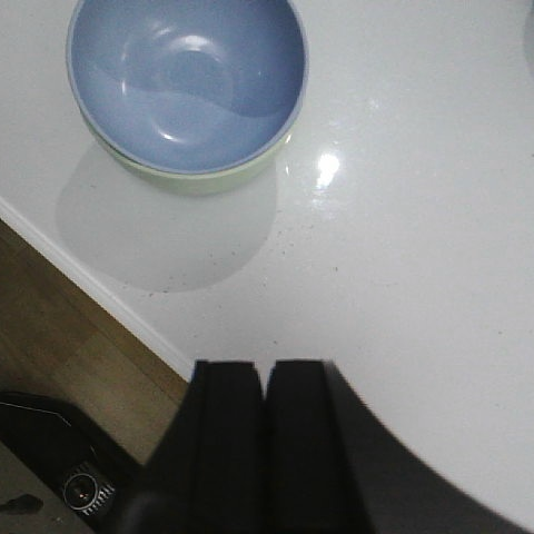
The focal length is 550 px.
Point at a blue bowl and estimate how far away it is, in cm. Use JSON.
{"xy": [189, 86], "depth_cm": 36.8}
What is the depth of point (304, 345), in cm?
32.7
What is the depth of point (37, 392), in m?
1.14
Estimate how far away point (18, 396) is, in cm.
107.9
